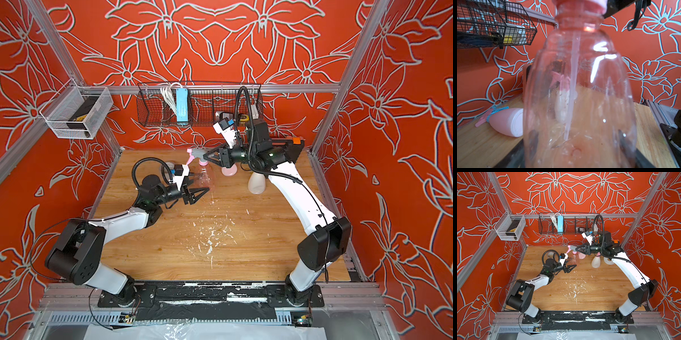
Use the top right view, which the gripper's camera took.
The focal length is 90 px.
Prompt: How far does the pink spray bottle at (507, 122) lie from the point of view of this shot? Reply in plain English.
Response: The z-distance from the camera to the pink spray bottle at (507, 122) is 0.304 m.

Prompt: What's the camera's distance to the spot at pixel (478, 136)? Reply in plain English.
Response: Along the camera's viewing axis, the spot at pixel (478, 136) is 0.339 m out.

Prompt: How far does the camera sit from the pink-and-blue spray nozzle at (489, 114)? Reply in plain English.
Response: The distance from the camera to the pink-and-blue spray nozzle at (489, 114) is 0.380 m.

